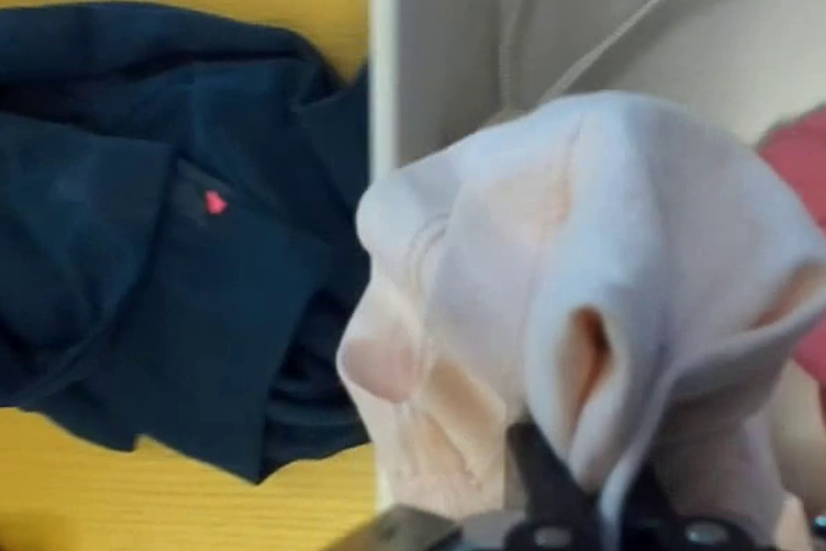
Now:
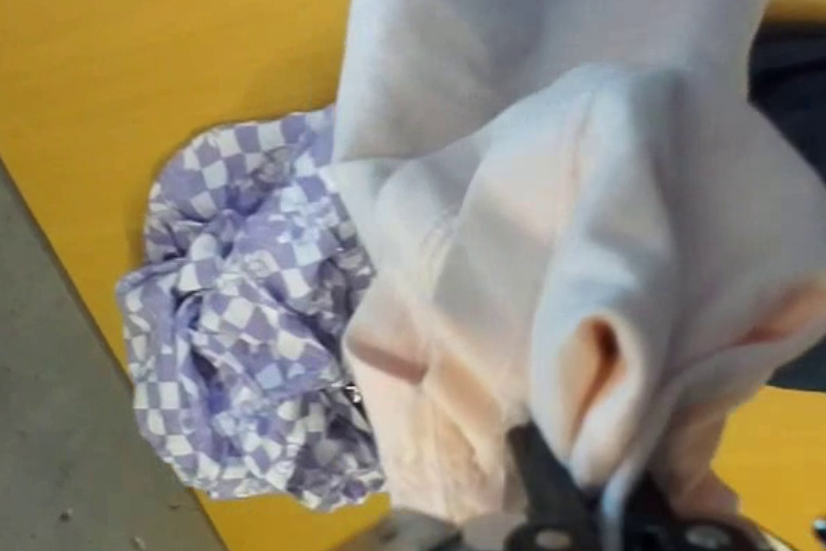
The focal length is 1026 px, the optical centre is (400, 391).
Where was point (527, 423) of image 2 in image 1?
moved
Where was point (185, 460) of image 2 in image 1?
out of view
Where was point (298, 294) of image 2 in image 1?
out of view
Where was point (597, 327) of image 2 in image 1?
moved
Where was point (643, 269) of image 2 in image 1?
moved
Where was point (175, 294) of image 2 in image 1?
out of view
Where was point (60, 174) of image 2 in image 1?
out of view
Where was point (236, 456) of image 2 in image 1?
out of view
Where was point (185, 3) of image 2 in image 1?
out of view
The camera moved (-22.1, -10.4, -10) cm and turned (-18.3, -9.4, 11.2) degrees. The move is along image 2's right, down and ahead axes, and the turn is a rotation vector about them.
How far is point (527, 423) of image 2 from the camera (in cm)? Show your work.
Match in image 1: it moved, so can't triangulate
Depth: about 16.5 cm
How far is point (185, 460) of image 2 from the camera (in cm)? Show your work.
Match in image 1: out of view, so can't triangulate
Depth: about 57.8 cm
